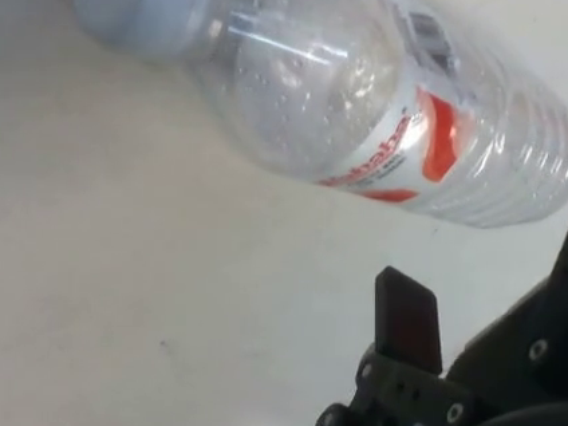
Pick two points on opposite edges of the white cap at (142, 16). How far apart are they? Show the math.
Real size ≈ 3.2 cm
Edges: (77, 16), (209, 16)
Size in pixels = 209 - 77 = 132 px
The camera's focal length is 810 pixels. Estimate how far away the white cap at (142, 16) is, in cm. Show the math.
Distance from the camera = focal length × real size / size in pixels = 810 × 3.2 / 132 = 19.6 cm
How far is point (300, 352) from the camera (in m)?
0.524
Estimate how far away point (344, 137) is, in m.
0.240
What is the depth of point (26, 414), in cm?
41.8
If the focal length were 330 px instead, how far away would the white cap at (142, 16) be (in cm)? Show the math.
Distance from the camera = focal length × real size / size in pixels = 330 × 3.2 / 132 = 8.0 cm
